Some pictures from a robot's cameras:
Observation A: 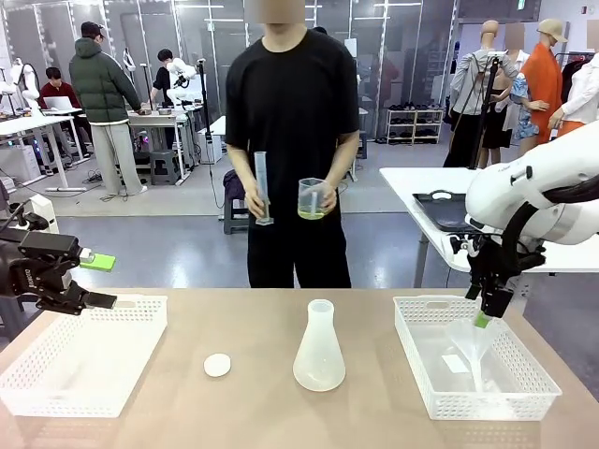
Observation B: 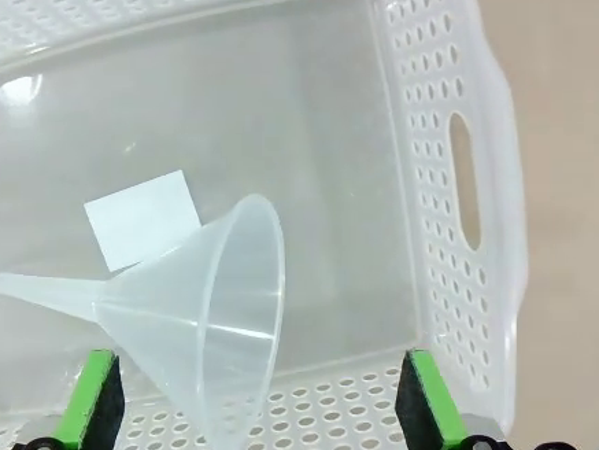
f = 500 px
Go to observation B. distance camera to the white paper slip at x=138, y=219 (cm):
23.6
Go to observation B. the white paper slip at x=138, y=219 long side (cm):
5.1
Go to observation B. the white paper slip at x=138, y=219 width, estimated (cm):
3.5
